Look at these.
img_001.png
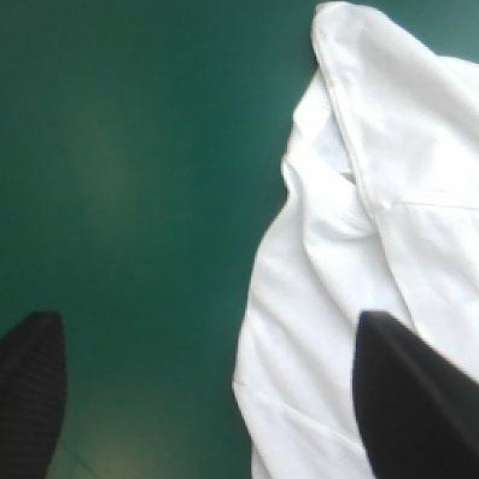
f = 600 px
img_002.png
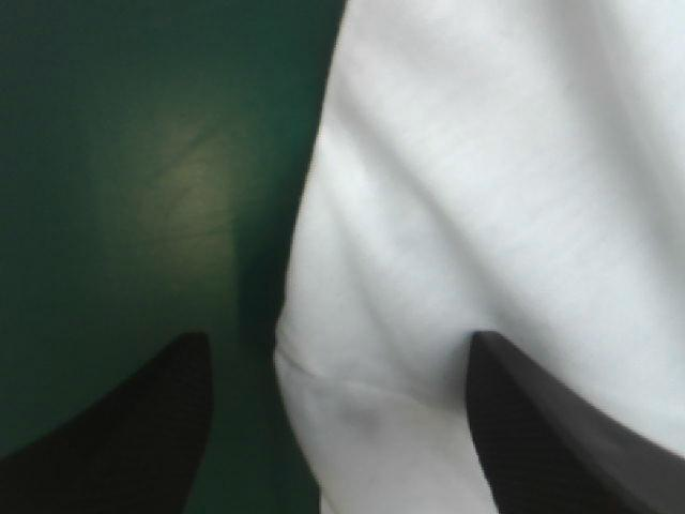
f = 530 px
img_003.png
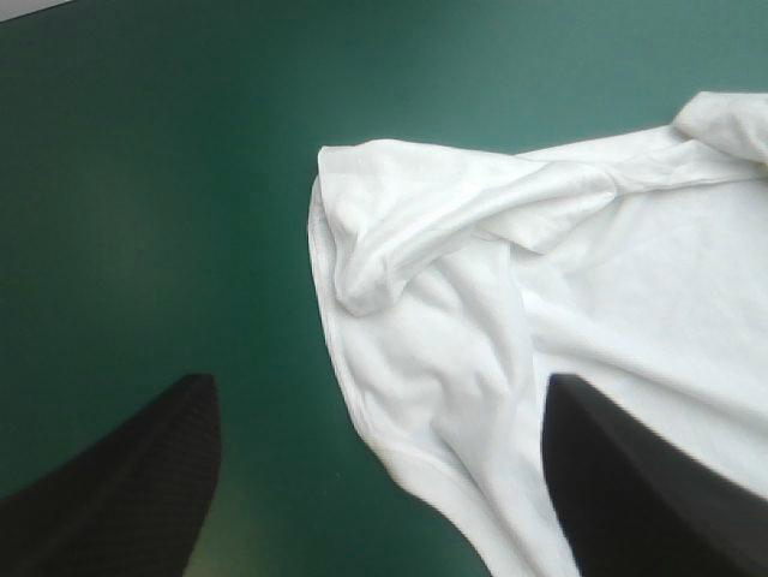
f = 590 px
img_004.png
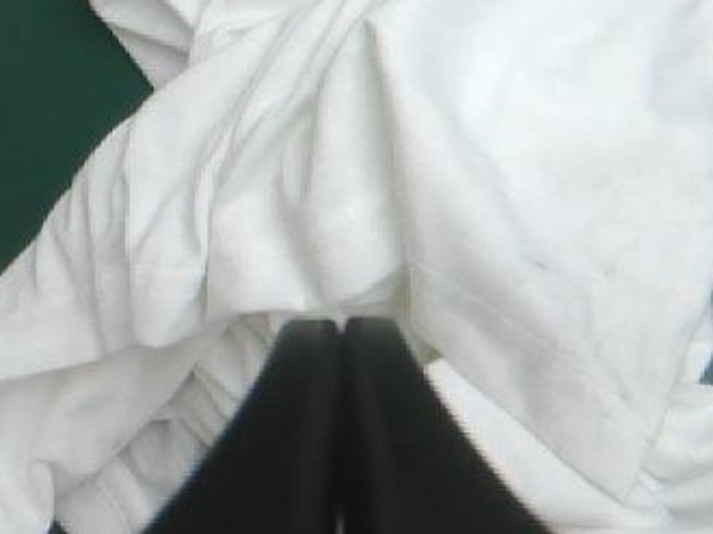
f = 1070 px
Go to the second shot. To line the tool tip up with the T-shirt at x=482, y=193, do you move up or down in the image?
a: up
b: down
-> a
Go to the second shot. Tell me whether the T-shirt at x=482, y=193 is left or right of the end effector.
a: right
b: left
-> a
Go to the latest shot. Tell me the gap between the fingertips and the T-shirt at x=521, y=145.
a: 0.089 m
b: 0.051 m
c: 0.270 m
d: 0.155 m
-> d
